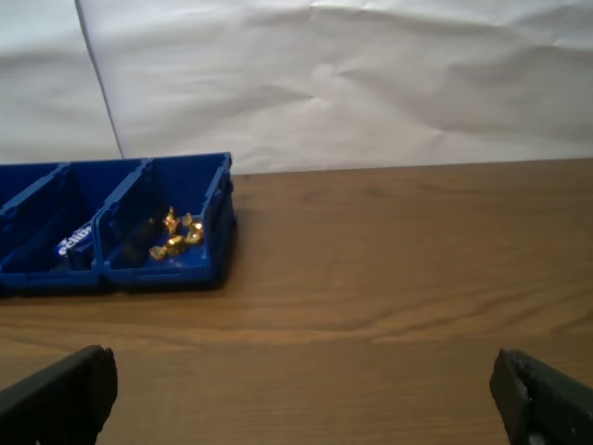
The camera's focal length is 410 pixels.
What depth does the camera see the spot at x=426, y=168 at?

That's 60.7 cm.

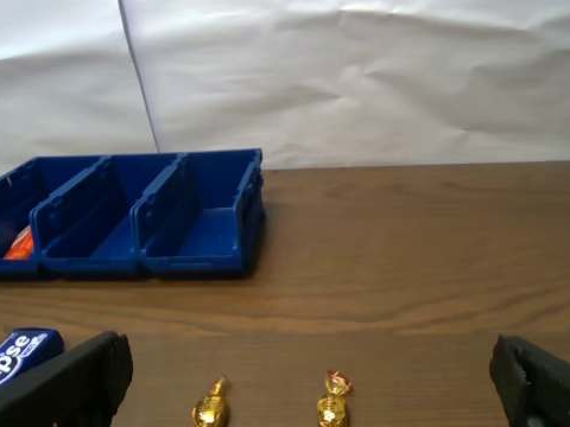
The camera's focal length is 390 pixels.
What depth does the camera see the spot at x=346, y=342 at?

That's 31.0 cm.

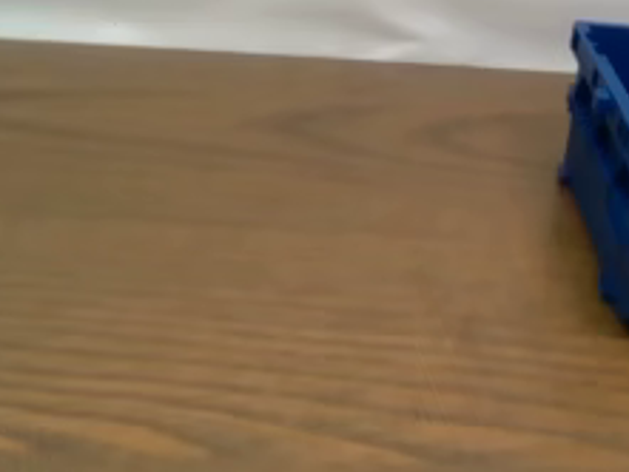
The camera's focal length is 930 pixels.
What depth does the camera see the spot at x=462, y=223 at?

That's 45.3 cm.

